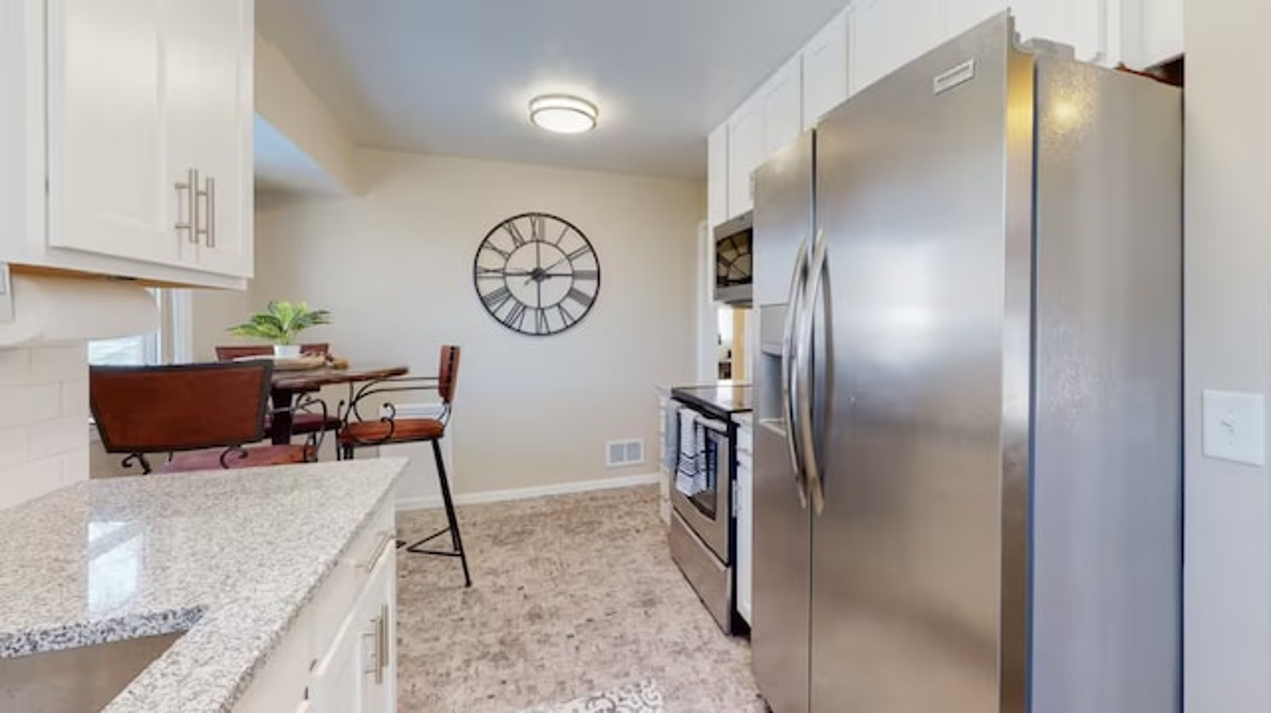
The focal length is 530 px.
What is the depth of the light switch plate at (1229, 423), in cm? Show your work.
Endpoints: (1234, 391), (1234, 462)
Physical size ≈ 13.4 cm
Size in pixels = 462 - 391 = 71 px
Depth = focal length × physical size / size in pixels = 530 × 13.4 / 71 = 100.0 cm
